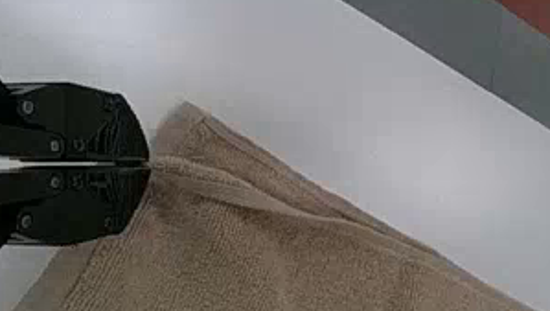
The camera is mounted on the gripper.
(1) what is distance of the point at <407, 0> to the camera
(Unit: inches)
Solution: About 65.8 inches
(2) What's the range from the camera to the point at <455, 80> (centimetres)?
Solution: About 36.2 centimetres
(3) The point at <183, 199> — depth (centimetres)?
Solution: About 23.6 centimetres
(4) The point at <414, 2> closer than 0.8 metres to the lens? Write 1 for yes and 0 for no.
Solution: 0
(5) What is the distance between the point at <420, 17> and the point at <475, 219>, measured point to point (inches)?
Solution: About 61.2 inches
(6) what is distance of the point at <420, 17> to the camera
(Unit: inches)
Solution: About 65.6 inches
